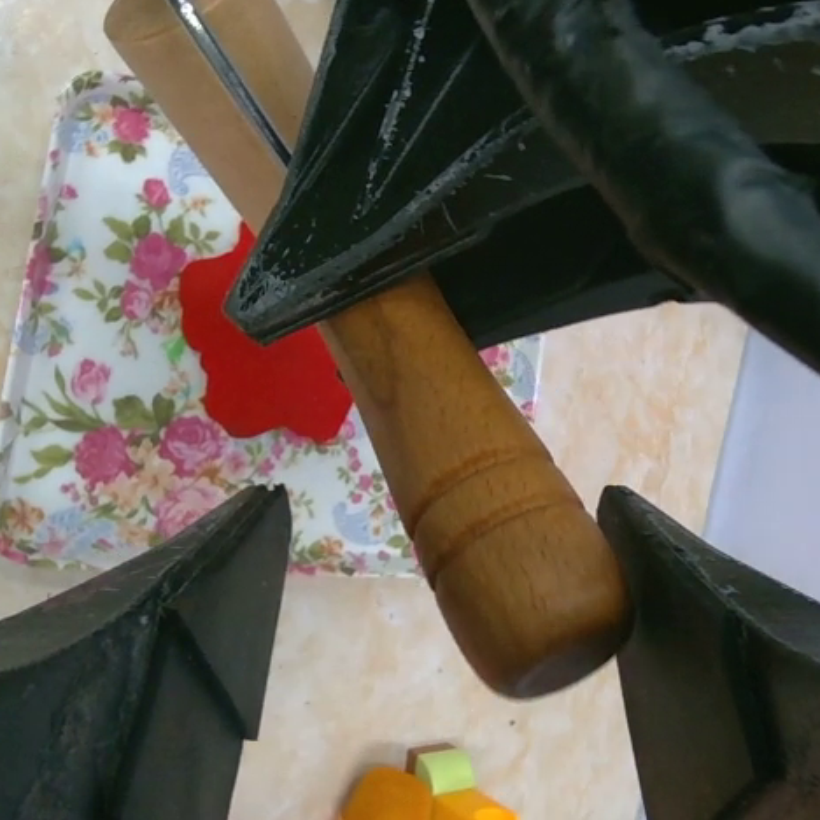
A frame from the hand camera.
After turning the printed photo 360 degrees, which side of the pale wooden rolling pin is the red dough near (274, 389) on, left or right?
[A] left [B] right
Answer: A
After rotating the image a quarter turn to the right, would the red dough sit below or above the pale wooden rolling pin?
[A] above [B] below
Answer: A
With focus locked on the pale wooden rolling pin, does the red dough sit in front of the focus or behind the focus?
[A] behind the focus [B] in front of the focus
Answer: A
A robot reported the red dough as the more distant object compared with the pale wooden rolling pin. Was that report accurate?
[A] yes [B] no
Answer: A
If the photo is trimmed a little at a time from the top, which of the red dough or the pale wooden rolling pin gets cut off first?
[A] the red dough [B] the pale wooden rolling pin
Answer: A
